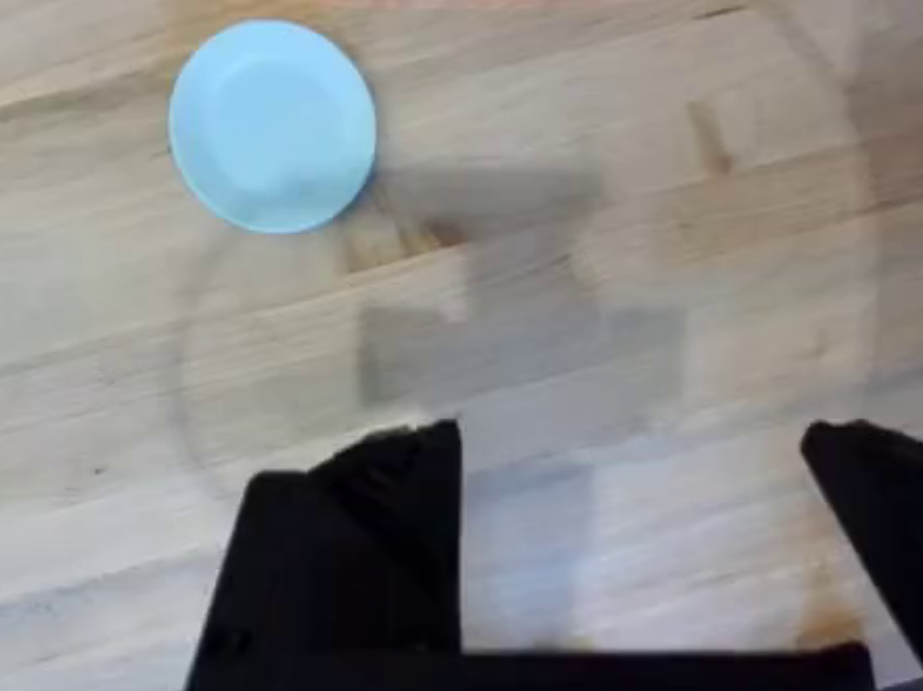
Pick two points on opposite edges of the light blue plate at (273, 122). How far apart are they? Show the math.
True span: about 11.5 cm
Edges: (168, 126), (375, 126)
Apparent span = 375 - 168 = 207 px
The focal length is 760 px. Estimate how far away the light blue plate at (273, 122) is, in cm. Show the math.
Depth = focal length * true span / apparent span = 760 * 11.5 / 207 = 42.2 cm
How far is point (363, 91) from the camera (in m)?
0.427
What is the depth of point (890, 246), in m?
0.469
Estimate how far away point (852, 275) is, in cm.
47.0
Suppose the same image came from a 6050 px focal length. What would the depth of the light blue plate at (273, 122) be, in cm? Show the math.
Depth = focal length * true span / apparent span = 6050 * 11.5 / 207 = 336.1 cm
